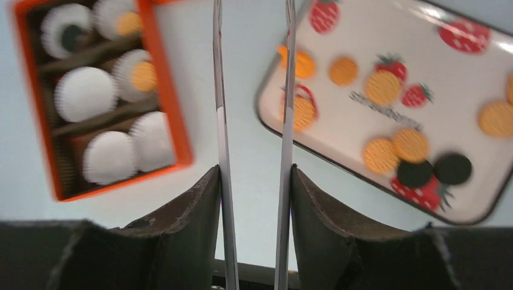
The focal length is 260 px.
Which way should the gripper move sideways to bump into the dark disc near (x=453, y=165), left or right, from the camera's view?
Answer: right
If this image were spun half a turn, would the gripper appear right of the dark disc?
Answer: yes
Trimming one side off the image so that the strawberry-print tray near (x=447, y=55) stays in, which side goes, the left or right?
Answer: left
